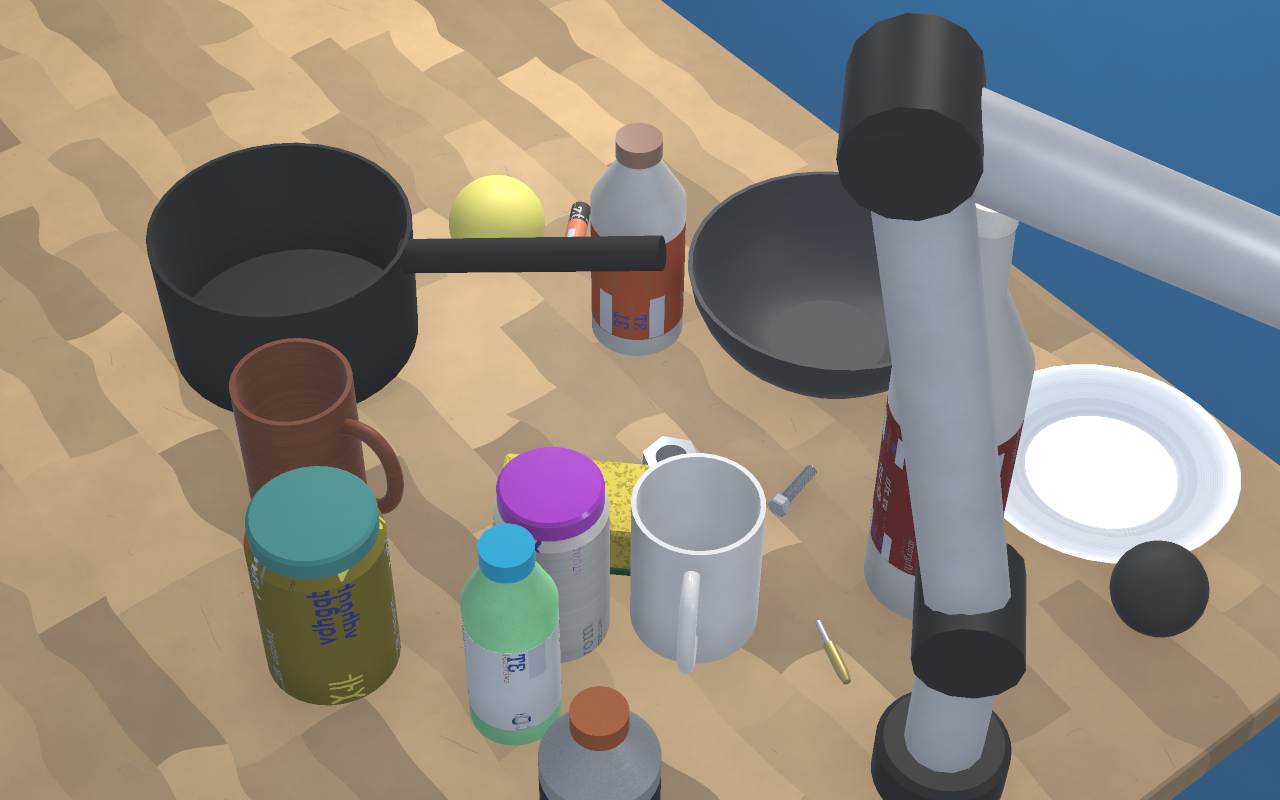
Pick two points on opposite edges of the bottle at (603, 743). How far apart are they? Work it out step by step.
Actual size ≈ 6.0 cm
Endpoints: (540, 743), (659, 743)
Size in pixels = 659 - 540 = 119 px
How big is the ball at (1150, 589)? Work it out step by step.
Actual size ≈ 5.5 cm
Endpoints: (1110, 589), (1208, 589)
Size in pixels = 1208 - 1110 = 98 px
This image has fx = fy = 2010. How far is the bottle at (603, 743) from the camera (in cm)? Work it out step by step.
Distance = focal length * actual size / size in pixels = 2010 * 6.0 / 119 = 101.3 cm
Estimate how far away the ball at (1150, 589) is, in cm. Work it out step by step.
Distance = focal length * actual size / size in pixels = 2010 * 5.5 / 98 = 112.8 cm
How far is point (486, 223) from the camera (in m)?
1.362
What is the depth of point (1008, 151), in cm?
79.2
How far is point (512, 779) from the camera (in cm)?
112.1
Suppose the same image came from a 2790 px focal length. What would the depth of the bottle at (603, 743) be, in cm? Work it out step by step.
Distance = focal length * actual size / size in pixels = 2790 * 6.0 / 119 = 140.7 cm
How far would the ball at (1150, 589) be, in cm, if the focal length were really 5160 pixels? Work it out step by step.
Distance = focal length * actual size / size in pixels = 5160 * 5.5 / 98 = 289.6 cm
